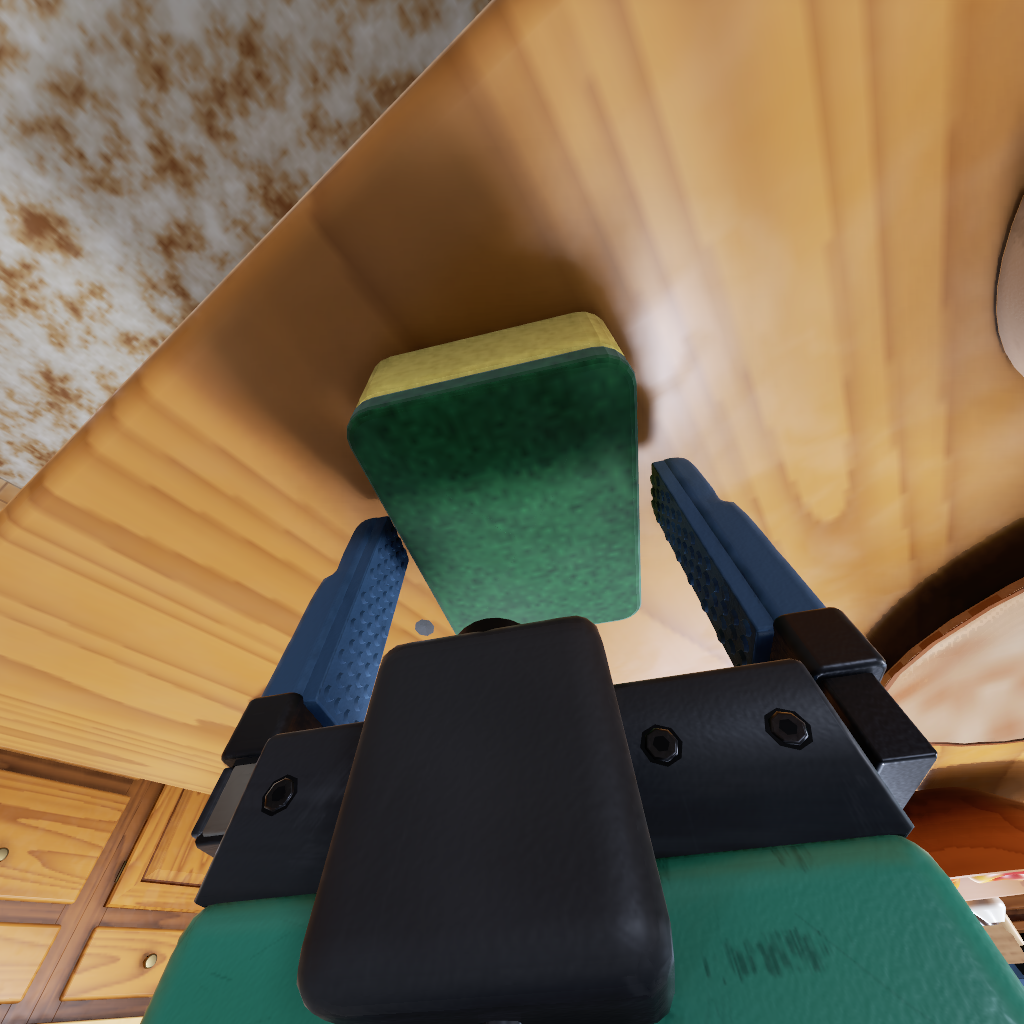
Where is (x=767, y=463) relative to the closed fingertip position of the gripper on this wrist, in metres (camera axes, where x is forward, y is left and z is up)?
(0.016, -0.083, 0.017)

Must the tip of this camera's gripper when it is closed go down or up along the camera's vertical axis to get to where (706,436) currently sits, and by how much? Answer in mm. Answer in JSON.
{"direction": "up", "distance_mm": 25}

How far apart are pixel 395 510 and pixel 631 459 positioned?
6.0cm

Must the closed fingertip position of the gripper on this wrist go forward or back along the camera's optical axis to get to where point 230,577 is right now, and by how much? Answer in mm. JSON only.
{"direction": "forward", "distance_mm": 42}

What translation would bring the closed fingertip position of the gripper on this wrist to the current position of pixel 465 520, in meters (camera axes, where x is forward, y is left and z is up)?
(-0.016, 0.015, -0.002)

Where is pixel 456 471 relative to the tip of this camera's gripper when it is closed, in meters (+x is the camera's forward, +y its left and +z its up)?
(-0.027, 0.016, 0.010)

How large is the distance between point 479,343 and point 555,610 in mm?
85

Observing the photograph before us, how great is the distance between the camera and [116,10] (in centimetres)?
55.0

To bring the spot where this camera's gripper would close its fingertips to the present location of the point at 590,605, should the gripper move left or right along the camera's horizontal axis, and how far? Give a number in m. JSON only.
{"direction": "right", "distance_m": 0.023}

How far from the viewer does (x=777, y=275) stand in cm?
10.5

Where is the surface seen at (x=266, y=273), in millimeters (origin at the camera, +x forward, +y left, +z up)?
(100, 58, 56)

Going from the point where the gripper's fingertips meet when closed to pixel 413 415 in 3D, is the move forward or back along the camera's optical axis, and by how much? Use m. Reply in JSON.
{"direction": "back", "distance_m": 0.037}

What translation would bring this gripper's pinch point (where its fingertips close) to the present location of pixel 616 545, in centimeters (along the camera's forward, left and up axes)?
(-0.7, -2.7, -0.9)

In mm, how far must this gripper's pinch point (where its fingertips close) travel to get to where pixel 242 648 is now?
166

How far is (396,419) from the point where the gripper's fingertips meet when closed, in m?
0.05

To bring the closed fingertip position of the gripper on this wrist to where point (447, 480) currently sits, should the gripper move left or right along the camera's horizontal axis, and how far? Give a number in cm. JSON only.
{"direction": "left", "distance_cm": 1.8}

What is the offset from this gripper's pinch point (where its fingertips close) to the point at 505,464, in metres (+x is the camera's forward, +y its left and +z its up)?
(-0.028, 0.004, 0.012)

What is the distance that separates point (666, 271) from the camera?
10.3 cm

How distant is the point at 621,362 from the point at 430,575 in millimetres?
78

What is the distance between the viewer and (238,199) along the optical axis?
0.69m
